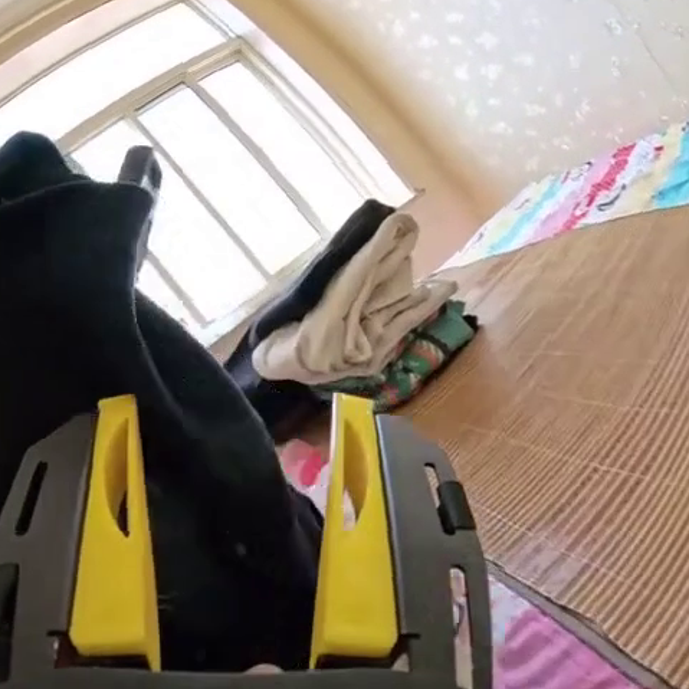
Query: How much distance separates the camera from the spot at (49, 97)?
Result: 1.810 meters.
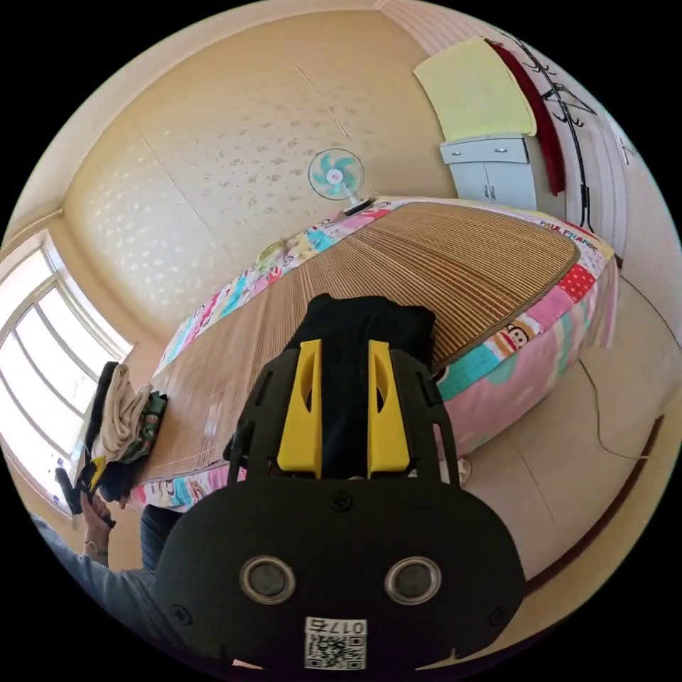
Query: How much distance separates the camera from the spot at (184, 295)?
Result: 1.558 meters.
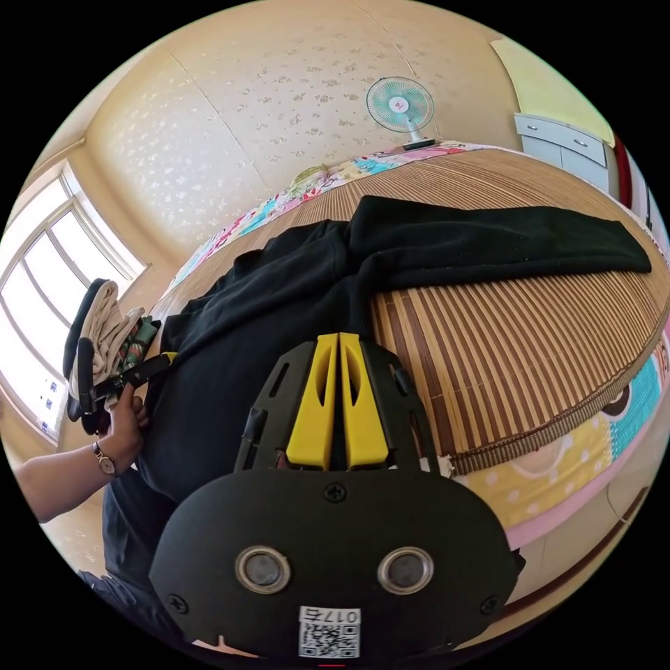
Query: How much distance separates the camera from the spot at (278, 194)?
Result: 1.198 meters.
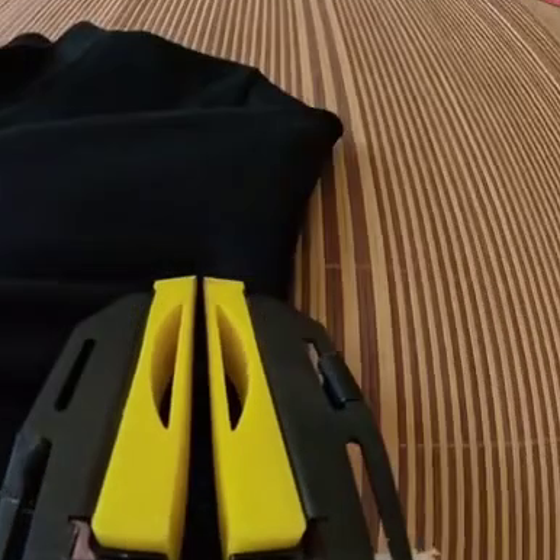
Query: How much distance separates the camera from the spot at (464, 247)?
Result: 0.239 meters.
